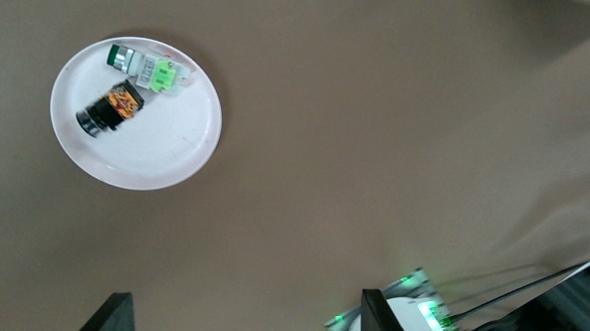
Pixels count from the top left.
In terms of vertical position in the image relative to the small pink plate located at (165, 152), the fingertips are further down.
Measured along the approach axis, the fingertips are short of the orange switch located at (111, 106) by 26.1 centimeters.
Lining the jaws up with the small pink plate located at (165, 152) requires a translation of 12.6 centimeters to the left and 3.5 centimeters up.
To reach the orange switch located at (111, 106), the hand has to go left.
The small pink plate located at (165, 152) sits 48.0 centimeters from the camera.
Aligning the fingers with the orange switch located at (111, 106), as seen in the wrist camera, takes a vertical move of 9.0 centimeters up.
